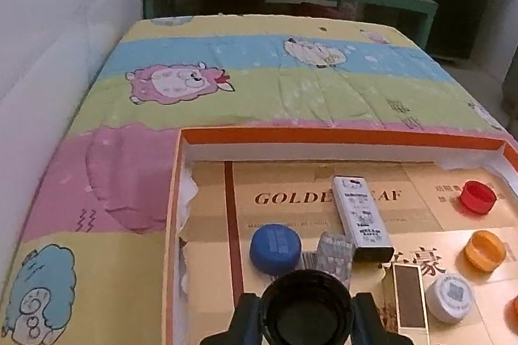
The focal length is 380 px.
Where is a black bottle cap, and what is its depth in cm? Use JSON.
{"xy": [306, 320], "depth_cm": 12.1}
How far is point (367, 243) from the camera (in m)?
0.221
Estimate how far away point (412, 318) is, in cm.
18.9
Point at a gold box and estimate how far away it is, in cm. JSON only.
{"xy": [411, 300], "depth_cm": 19.6}
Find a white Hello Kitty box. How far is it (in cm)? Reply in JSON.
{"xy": [362, 217], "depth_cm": 24.2}
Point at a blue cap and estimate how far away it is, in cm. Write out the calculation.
Position in the image: (276, 248)
Endpoints: (249, 251), (301, 251)
Size in the image = 301 - 249 = 52 px
True size ~ 3.0 cm
Distance = focal length * true size / size in the image = 380 * 3.0 / 52 = 21.9 cm
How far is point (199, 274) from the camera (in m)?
0.206
